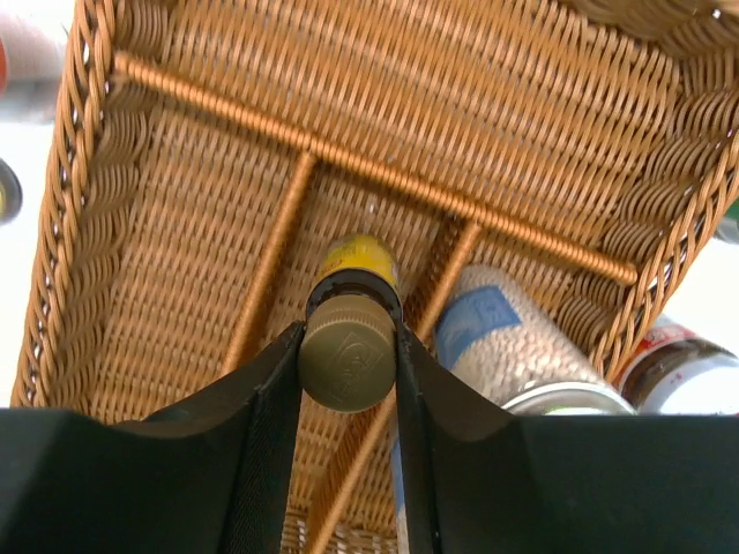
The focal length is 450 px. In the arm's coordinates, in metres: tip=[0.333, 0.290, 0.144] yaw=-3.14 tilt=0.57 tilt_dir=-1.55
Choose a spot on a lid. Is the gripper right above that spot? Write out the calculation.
Lid: pixel (348, 349)
Going straight down, the gripper lands at: (350, 334)
Gap right in the picture: about 0.001 m
Gap up in the picture: about 0.007 m, ignoring height (the point only appears below the landing spot because of the viewpoint)
Picture right, in the arm's axes = (cos(yaw), sin(yaw)) = (cos(-3.14), sin(-3.14)) = (-1.000, -0.002)
Picture up, in the arm's axes = (-sin(yaw), cos(yaw)) = (0.002, -1.000)
Move = gap right * picture right + gap up * picture up = 0.001 * (-1.000, -0.002) + 0.007 * (0.002, -1.000) = (-0.001, -0.007) m
Goal = tip + move = (0.333, 0.290) + (-0.001, -0.007) = (0.332, 0.283) m
Length of the move = sqrt((-0.001)^2 + (-0.007)^2) = 0.007 m
Lined up (within 0.02 m)? 0.007 < 0.02, so yes
